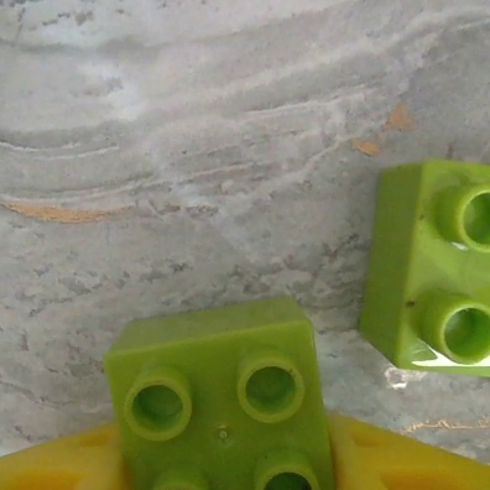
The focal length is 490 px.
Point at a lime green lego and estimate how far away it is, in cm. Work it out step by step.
Location: (215, 390)
Edges: (121, 436), (321, 404)
Apparent size = sqrt((321 - 121)**2 + (436 - 404)**2) = 203 px
True size ~ 3.0 cm
Depth = focal length * true size / apparent size = 490 * 3.0 / 203 = 7.2 cm
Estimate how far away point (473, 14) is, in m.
0.085
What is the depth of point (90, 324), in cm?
9.0
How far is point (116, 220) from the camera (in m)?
0.088
